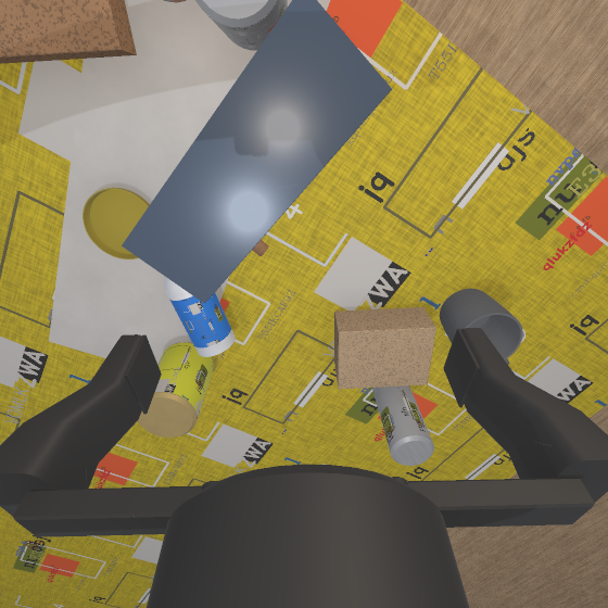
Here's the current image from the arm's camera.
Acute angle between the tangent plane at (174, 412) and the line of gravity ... 90 deg
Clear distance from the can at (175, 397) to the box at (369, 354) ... 18 centimeters
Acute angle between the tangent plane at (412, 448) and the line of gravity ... 90 deg
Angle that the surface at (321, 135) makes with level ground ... 0 deg
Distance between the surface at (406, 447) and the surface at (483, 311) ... 19 centimeters
